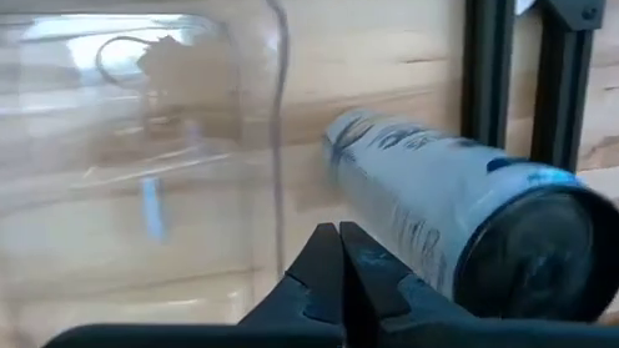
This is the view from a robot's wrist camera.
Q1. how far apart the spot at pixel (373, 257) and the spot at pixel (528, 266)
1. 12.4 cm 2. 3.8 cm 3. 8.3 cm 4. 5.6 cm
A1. 4. 5.6 cm

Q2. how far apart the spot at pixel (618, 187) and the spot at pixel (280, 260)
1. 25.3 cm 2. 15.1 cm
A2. 1. 25.3 cm

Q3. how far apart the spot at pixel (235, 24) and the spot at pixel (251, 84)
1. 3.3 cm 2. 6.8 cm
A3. 1. 3.3 cm

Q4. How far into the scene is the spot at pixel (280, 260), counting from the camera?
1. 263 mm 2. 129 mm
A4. 1. 263 mm

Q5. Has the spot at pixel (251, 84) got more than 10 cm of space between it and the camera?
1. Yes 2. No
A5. 1. Yes

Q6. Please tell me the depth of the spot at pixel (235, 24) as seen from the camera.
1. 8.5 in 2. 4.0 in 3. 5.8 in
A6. 1. 8.5 in

